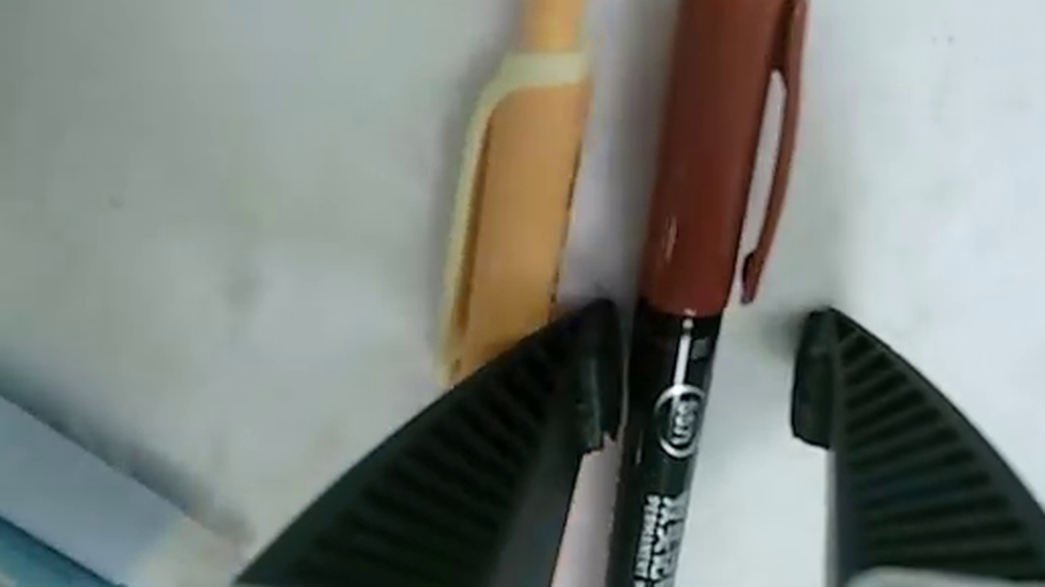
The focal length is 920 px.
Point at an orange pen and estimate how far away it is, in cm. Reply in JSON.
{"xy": [519, 181], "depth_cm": 13.0}
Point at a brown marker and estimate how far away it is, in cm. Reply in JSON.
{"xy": [715, 160], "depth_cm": 12.6}
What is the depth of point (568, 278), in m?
0.14
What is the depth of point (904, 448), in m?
0.10
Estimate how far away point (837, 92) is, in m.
0.13
